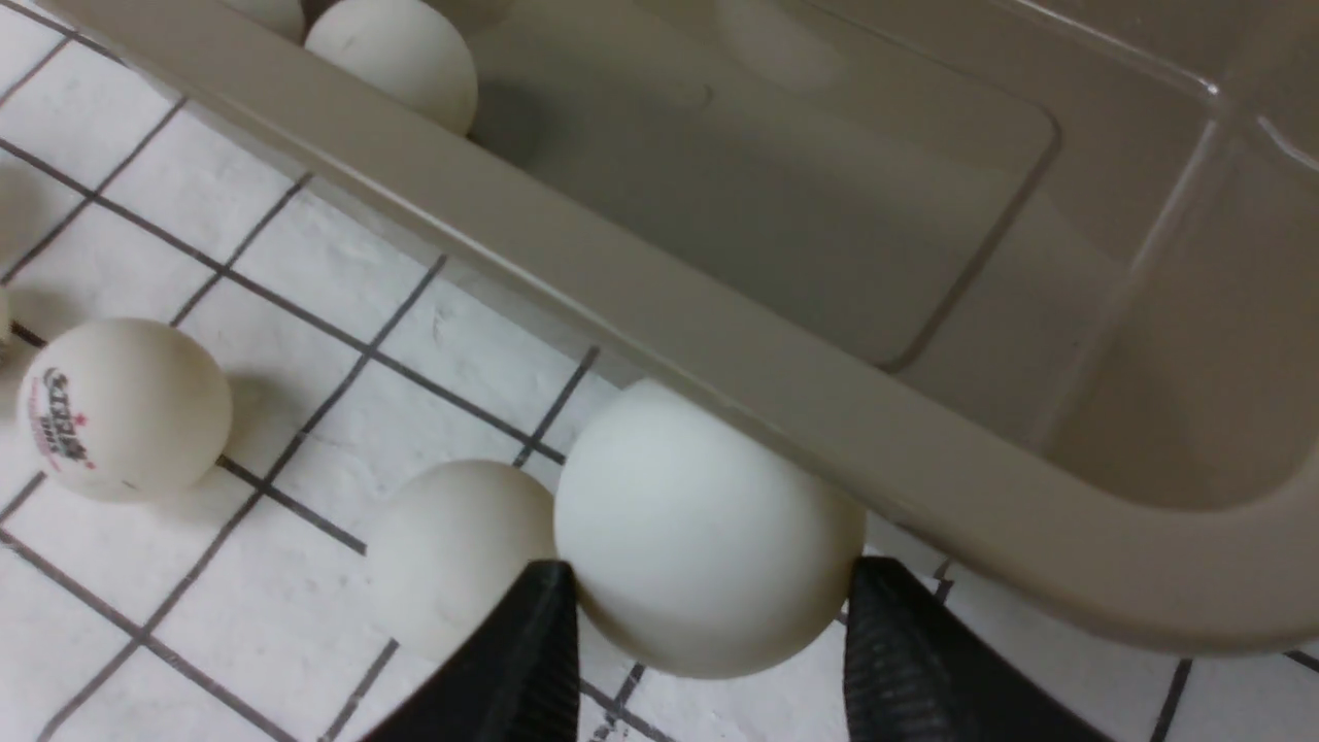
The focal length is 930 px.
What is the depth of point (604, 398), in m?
0.22
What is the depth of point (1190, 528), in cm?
11.2
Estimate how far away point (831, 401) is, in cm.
12.0
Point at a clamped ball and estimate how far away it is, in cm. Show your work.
Location: (712, 526)
Edge pixels: (562, 470), (826, 627)
Size in the image = sqrt((826 - 562)^2 + (627 - 470)^2) = 307 px
Actual size ≈ 3.8 cm
Depth = focal length * actual size / size in the image = 930 * 3.8 / 307 = 11.5 cm
